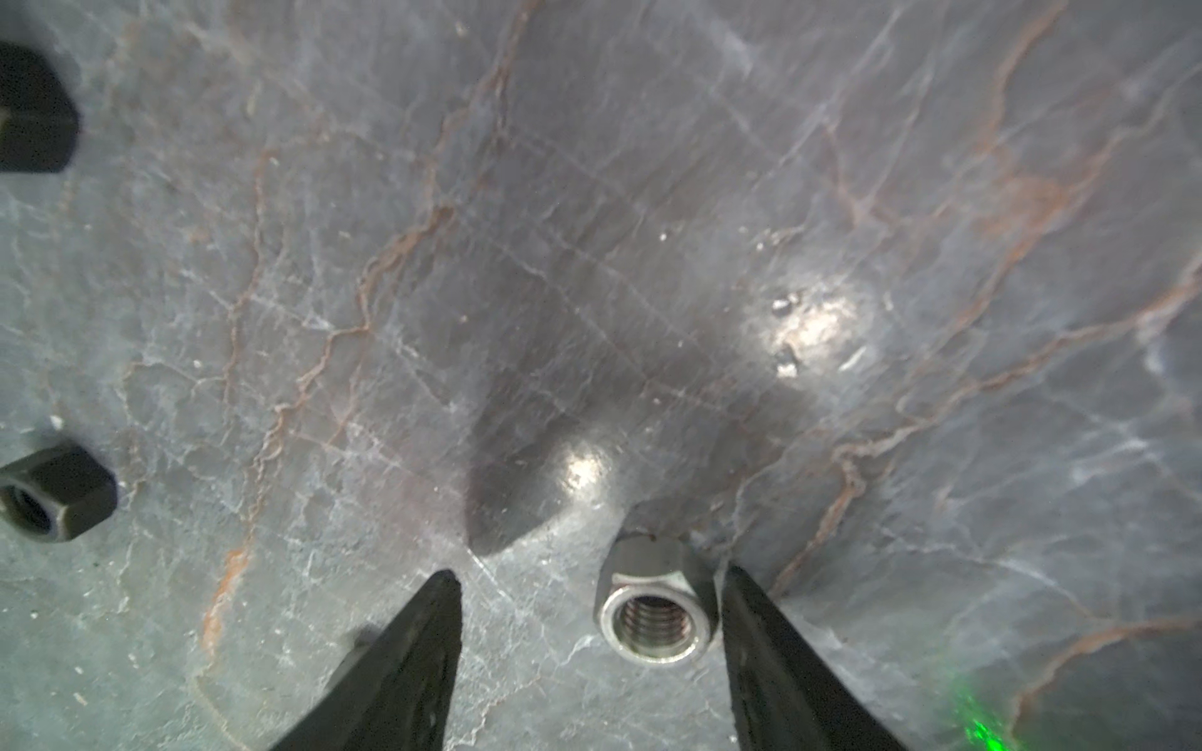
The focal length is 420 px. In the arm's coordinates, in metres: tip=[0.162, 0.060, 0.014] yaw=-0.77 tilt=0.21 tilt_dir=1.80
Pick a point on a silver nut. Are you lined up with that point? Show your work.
Silver nut: pixel (656, 611)
Going straight down, the gripper lands at: (591, 574)
Gap right in the image ~ 0.016 m
Gap up in the image ~ -0.002 m
Image right, in the arm's axes = (cos(yaw), sin(yaw)) = (cos(-0.77), sin(-0.77)) = (0.718, -0.696)
Image up, in the arm's axes = (-sin(yaw), cos(yaw)) = (0.696, 0.718)
Move = gap right * image right + gap up * image up = 0.016 * (0.718, -0.696) + (-0.002) * (0.696, 0.718) = (0.010, -0.013) m
Goal = tip + move = (0.162, 0.060) + (0.010, -0.013) = (0.172, 0.047) m
Distance to move = sqrt(0.010**2 + (-0.013)**2) = 0.016 m
Lined up (within 0.02 m)? 0.016 < 0.02, so yes
